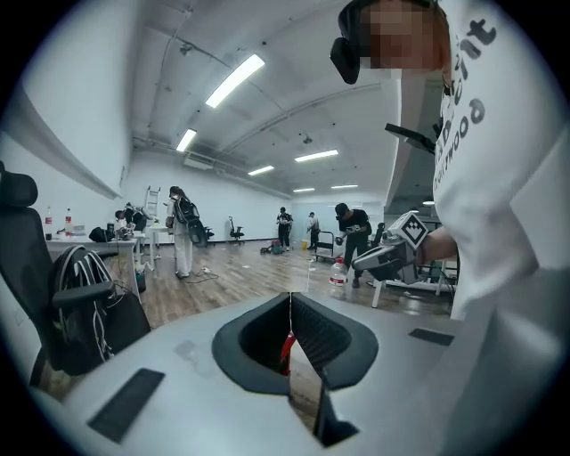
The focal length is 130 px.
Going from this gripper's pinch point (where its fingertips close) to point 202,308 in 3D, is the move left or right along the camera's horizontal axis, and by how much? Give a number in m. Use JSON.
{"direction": "left", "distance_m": 0.944}

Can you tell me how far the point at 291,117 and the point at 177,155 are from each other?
3.955 metres

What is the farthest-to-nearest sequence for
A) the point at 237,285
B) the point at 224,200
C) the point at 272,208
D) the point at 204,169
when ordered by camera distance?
the point at 272,208
the point at 224,200
the point at 204,169
the point at 237,285

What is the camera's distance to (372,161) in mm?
4302

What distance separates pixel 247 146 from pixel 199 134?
5.144 ft

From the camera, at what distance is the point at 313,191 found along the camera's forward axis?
21.448ft

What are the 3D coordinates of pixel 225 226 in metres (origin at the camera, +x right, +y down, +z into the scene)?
(-2.552, -0.043, 5.176)

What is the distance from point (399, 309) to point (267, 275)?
6.951ft

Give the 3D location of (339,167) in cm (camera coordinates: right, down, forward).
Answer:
(214.3, -253.2, 524.5)

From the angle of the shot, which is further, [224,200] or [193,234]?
[224,200]

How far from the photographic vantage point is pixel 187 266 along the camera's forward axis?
1922 millimetres

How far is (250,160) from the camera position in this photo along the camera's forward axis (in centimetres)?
500.4

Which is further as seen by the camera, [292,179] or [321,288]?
[292,179]

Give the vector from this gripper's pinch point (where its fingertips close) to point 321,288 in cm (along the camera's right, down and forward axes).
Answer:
(49.0, 88.5, 185.8)

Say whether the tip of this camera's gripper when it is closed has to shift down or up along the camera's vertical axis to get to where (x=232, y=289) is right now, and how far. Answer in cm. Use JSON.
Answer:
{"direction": "down", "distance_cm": 82.6}

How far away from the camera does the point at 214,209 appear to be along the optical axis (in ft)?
15.652

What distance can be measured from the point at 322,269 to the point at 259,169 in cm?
377.3

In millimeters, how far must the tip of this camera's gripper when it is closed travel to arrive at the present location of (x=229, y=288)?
2042

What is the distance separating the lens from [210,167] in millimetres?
4197

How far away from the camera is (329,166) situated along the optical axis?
5.307 metres

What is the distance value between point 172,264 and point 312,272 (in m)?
2.911

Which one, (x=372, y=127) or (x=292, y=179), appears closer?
(x=372, y=127)

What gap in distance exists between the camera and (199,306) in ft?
3.962

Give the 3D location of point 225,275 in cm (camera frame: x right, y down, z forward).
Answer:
(-112.2, 85.4, 220.4)

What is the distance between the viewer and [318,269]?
2.907m

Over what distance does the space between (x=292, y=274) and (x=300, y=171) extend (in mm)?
4910

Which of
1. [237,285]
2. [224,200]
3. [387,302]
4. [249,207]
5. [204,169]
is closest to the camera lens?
[387,302]
